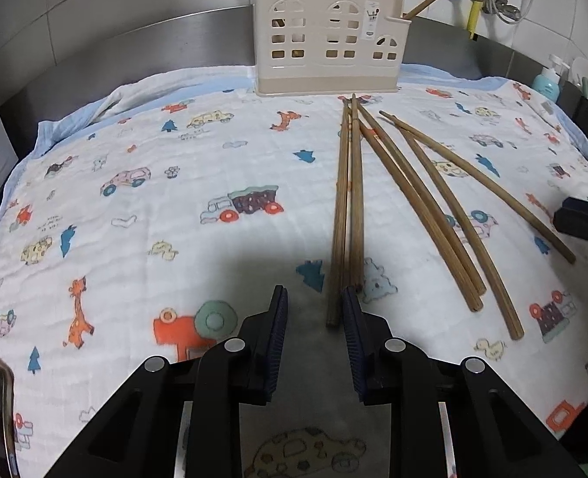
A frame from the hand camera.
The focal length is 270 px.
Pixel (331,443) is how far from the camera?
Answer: The camera is 8.7 centimeters from pixel (331,443).
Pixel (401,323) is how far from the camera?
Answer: The camera is 12.0 centimeters from pixel (401,323).
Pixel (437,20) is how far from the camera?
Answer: The camera is 33.2 centimeters from pixel (437,20).
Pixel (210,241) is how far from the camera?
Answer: The camera is 15.2 centimeters from pixel (210,241).
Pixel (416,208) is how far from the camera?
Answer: The camera is 16.6 centimeters from pixel (416,208).
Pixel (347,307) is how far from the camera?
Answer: The camera is 10.4 centimeters from pixel (347,307).
